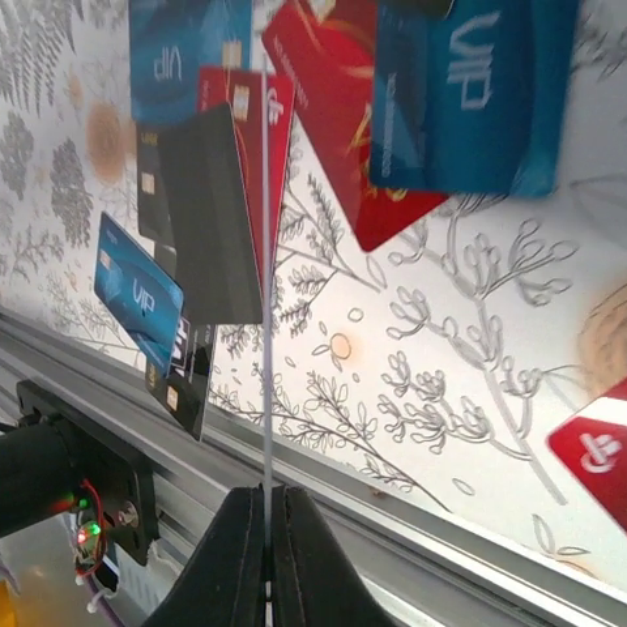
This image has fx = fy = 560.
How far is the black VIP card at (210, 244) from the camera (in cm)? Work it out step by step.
True size ≈ 8.5 cm
Edge pixels: (190, 119), (223, 323)
Apparent size = √((223 - 190)² + (323 - 119)²) = 207 px
Distance = focal length · true size / apparent size = 560 · 8.5 / 207 = 23.0 cm
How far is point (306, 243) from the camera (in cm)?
19.5
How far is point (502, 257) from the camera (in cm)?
14.3
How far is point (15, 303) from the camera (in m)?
0.46
